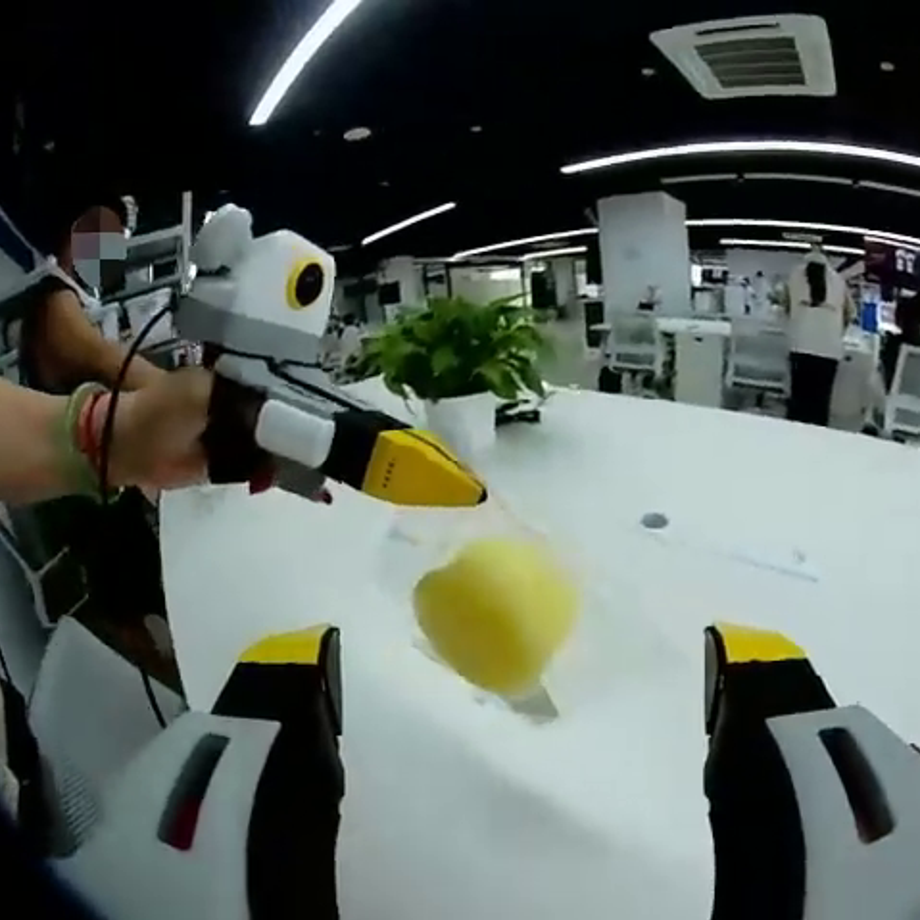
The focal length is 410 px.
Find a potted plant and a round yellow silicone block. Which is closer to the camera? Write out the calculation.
Potted plant: at (461, 354), depth ≈ 73.1 cm
Round yellow silicone block: at (500, 609), depth ≈ 16.5 cm
Compare the depths: 16.5 < 73.1
Closer to the camera: round yellow silicone block
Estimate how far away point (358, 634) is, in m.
0.39
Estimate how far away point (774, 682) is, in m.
0.06
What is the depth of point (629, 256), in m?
4.87
